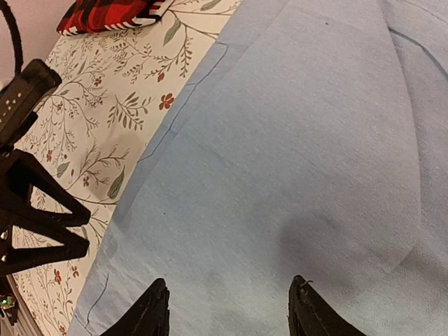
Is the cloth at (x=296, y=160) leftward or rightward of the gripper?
Right.
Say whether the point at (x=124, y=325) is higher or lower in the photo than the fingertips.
Lower.
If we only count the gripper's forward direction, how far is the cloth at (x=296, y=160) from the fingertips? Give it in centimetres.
6.8 cm.
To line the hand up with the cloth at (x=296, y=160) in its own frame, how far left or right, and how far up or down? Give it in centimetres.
4.2 cm right, 3.0 cm up.
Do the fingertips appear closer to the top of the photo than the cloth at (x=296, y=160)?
No.
